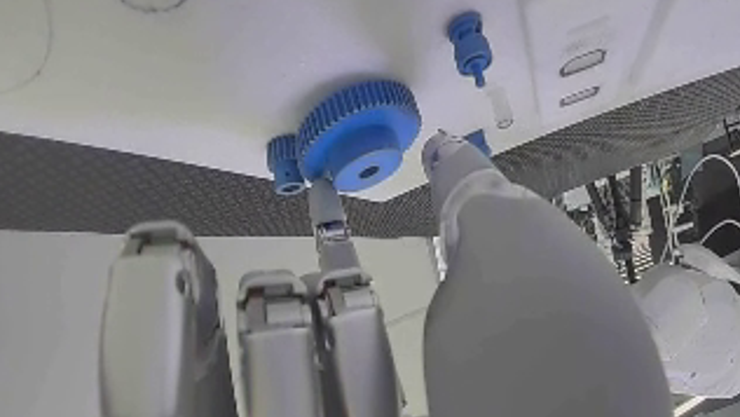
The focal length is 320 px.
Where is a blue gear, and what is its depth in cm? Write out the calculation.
Pixel: (357, 137)
Opposite edges: (301, 165), (416, 107)
Apparent span = √((416 - 301)² + (165 - 107)²) = 129 px
Physical span ≈ 5.6 cm
Depth = focal length × physical span / apparent span = 320 × 5.6 / 129 = 13.9 cm
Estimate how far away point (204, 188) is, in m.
0.183
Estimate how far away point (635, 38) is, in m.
0.123
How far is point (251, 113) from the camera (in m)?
0.123
